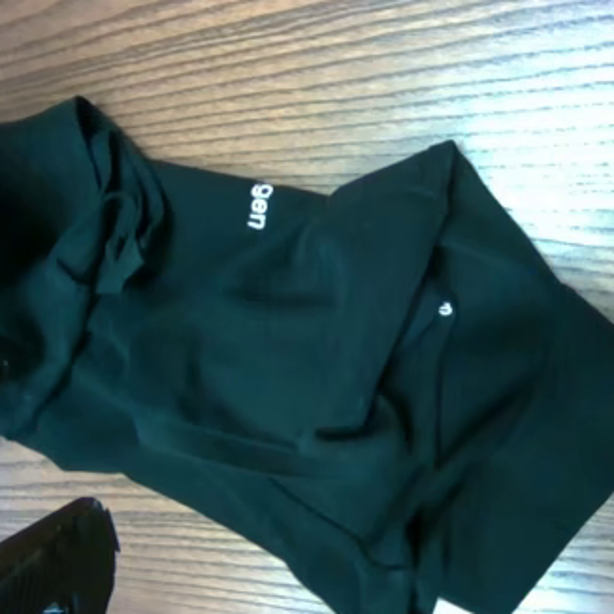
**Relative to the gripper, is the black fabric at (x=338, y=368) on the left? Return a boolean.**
true

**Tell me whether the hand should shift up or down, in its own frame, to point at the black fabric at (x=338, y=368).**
down

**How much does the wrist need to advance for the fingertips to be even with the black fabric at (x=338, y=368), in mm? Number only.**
185

